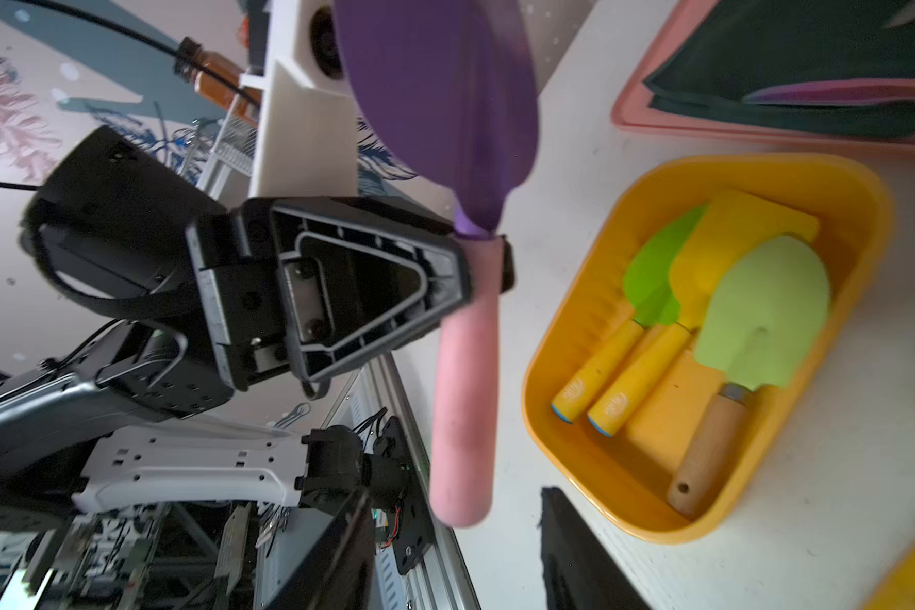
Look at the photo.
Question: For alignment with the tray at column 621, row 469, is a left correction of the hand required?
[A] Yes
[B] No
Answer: [B] No

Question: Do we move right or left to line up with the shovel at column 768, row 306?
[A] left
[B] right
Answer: [B] right

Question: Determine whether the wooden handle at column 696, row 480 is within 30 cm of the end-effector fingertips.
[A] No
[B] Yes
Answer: [B] Yes

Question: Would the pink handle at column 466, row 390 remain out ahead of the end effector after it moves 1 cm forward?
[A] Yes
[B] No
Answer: [A] Yes

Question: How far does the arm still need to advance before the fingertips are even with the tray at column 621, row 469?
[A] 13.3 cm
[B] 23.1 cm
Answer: [A] 13.3 cm

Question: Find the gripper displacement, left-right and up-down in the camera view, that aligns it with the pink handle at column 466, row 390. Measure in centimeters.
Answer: 0.4 cm right and 1.9 cm up

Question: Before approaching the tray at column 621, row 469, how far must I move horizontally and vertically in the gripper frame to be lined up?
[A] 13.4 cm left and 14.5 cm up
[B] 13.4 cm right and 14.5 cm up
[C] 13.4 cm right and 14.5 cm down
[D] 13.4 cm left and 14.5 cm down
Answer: [C] 13.4 cm right and 14.5 cm down

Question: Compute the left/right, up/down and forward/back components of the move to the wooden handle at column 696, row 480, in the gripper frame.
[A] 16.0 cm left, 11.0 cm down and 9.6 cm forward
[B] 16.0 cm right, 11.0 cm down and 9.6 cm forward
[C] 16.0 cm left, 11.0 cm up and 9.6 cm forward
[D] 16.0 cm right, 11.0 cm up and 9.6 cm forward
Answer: [B] 16.0 cm right, 11.0 cm down and 9.6 cm forward

